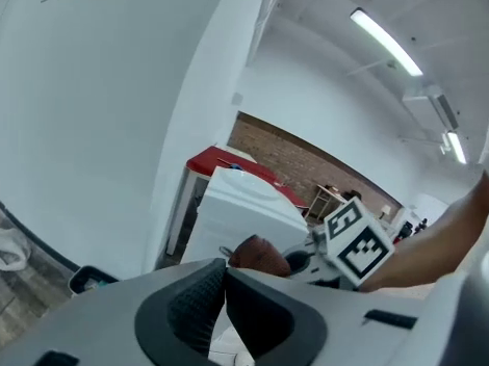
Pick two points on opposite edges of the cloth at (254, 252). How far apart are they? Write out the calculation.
Real size ≈ 8.1 cm
Edges: (235, 249), (286, 259)
Size in pixels = sqrt((286 - 235)^2 + (259 - 249)^2) = 52 px
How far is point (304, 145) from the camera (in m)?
2.821
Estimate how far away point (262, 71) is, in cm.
229.5
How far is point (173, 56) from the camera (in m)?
0.326
